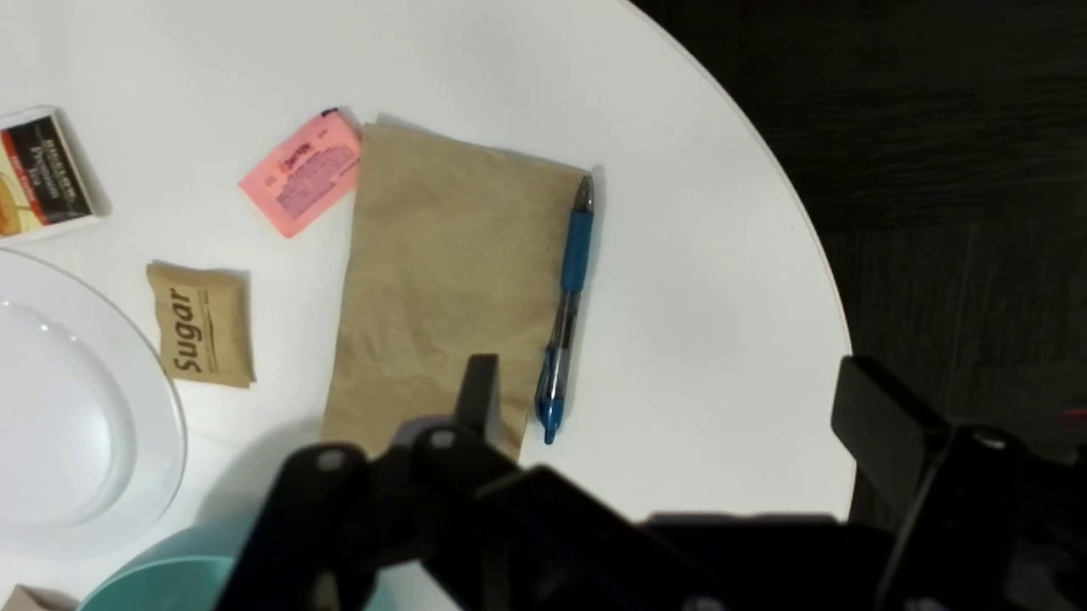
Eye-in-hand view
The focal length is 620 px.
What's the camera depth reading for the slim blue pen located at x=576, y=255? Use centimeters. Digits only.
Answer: 28.6
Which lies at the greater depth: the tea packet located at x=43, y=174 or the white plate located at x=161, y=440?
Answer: white plate
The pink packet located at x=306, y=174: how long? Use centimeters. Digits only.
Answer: 6.1
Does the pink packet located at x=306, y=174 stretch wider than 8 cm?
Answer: no
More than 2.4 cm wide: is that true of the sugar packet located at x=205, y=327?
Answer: yes
